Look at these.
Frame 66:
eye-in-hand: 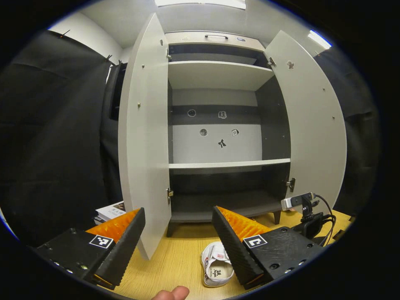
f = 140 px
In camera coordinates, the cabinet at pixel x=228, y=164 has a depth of 15 inches.
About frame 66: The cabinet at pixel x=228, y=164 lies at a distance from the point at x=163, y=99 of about 11 inches.
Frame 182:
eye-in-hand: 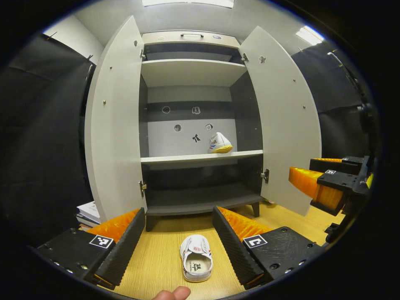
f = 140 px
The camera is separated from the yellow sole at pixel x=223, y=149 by 16 inches.
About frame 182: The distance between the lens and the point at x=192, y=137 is 27 inches.
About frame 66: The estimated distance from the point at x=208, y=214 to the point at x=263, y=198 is 10 inches.
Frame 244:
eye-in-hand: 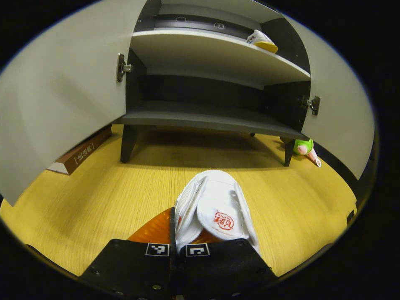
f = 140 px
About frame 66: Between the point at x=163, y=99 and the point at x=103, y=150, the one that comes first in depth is the point at x=163, y=99.
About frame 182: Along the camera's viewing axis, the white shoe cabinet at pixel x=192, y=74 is 21 inches out.
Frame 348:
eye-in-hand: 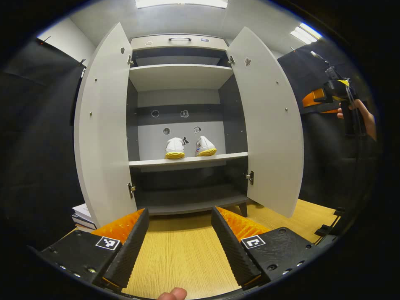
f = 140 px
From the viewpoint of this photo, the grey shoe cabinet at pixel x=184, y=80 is 23 inches away.
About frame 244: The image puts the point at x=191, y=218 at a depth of 4 inches.
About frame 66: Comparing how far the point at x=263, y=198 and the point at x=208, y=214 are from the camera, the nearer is the point at x=208, y=214.
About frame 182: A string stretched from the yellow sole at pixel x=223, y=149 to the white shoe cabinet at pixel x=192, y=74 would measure 17 inches.
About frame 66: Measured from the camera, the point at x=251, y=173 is 25 inches away.
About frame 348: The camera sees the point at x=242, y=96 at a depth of 18 inches.
